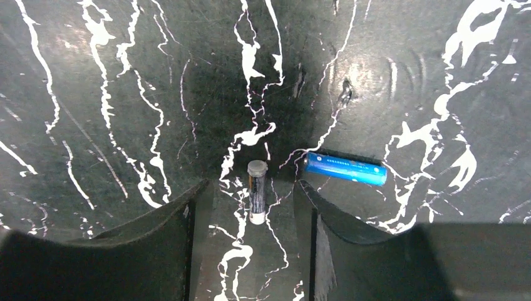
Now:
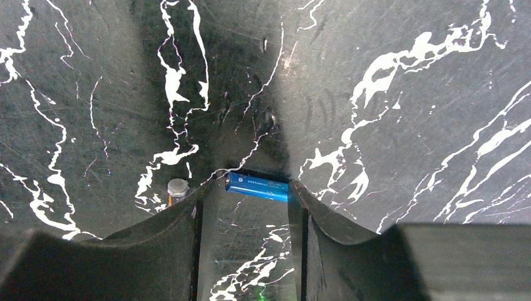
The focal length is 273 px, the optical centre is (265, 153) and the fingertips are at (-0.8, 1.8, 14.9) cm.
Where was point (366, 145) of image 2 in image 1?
[469, 116]
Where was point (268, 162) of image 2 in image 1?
[348, 140]
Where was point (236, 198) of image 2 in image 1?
[316, 183]
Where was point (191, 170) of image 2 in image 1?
[270, 151]
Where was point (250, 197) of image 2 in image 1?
[332, 181]
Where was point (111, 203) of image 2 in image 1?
[199, 186]
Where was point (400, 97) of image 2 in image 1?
[514, 47]
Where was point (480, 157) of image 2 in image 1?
out of view
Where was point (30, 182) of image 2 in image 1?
[138, 164]
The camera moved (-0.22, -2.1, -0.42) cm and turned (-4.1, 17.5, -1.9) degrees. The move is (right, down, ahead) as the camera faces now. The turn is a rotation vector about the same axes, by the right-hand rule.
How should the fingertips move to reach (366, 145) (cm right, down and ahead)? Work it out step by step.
Same point in image 1: (469, 116)
Lens distortion: small
Corrected for the turn = (469, 116) rotated by (4.1, -17.5, 1.9) degrees = (363, 108)
Parallax in y = 108 − 145 = -37 px
Pixels from centre = 108 − 153 = -45 px
Depth = (focal length × move down − pixels from centre × move ahead) / parallax = (273 × (-2.1) − (-45) × (-0.42)) / (-37) = (-573.3 − 18.9) / (-37) = -592.2 / (-37) = 16.0 cm
Right of the camera = (x − centre x) × depth / focal length = (366 − 265) × 16.0 / 273 = 5.9 cm
Down from the camera = (y − centre y) × depth / focal length = (145 − 153) × 16.0 / 273 = -0.5 cm
From the fingertips = (right, down, depth) − fingertips = (5.9, -0.5, 16.0) − (-0.8, 1.8, 14.9) = (6.7, -2.3, 1.1) cm
Would the fingertips close on that exact spot? no
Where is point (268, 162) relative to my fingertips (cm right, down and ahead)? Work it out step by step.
Same point in image 1: (348, 140)
Lens distortion: small
Corrected for the turn = (348, 140) rotated by (4.1, -17.5, 1.9) degrees = (263, 122)
Parallax in y = 122 − 162 = -40 px
Pixels from centre = 122 − 153 = -31 px
Depth = (focal length × move down − pixels from centre × move ahead) / parallax = (273 × (-2.1) − (-31) × (-0.42)) / (-40) = (-573.3 − 13.02) / (-40) = -586.32 / (-40) = 14.7 cm
Right of the camera = (x − centre x) × depth / focal length = (268 − 265) × 14.7 / 273 = 0.2 cm
Down from the camera = (y − centre y) × depth / focal length = (162 − 153) × 14.7 / 273 = 0.5 cm
From the fingertips = (right, down, depth) − fingertips = (0.2, 0.5, 14.7) − (-0.8, 1.8, 14.9) = (1.0, -1.3, -0.2) cm
Would the fingertips close on that exact spot? maybe
